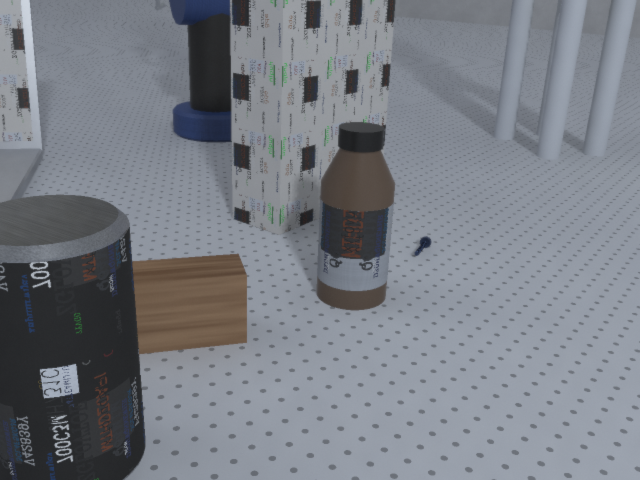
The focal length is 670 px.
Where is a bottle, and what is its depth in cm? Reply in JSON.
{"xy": [355, 220], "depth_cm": 44.1}
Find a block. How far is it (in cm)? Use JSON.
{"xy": [190, 302], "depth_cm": 40.1}
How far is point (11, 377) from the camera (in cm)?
26.3
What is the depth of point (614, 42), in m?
0.828
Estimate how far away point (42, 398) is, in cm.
26.6
